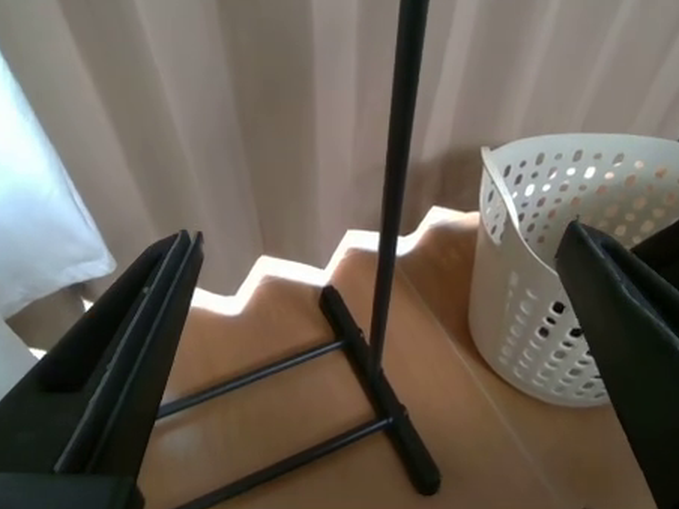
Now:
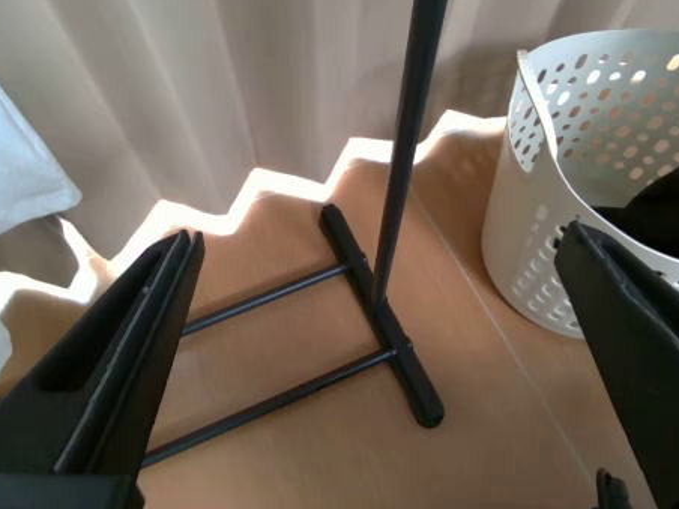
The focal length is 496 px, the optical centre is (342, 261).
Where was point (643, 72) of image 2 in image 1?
[593, 168]
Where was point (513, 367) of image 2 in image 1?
[504, 434]
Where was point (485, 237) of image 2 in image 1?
[471, 313]
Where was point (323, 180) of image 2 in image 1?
[323, 267]
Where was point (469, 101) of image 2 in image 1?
[451, 197]
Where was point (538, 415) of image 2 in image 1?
[531, 480]
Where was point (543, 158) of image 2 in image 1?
[509, 233]
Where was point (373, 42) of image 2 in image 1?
[365, 147]
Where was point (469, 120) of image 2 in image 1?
[452, 215]
